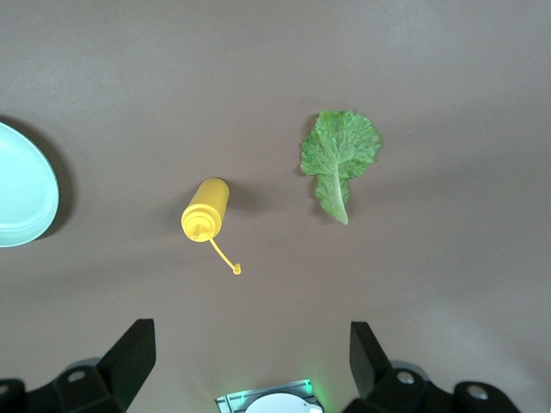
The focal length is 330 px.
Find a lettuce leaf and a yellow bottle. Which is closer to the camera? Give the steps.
Lettuce leaf: pixel (341, 145), depth ≈ 49.4 cm
Yellow bottle: pixel (203, 214), depth ≈ 38.5 cm
Depths: 38.5 < 49.4
Closer to the camera: yellow bottle
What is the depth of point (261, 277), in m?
0.586
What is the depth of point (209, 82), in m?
0.472
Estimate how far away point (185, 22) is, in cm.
44.5
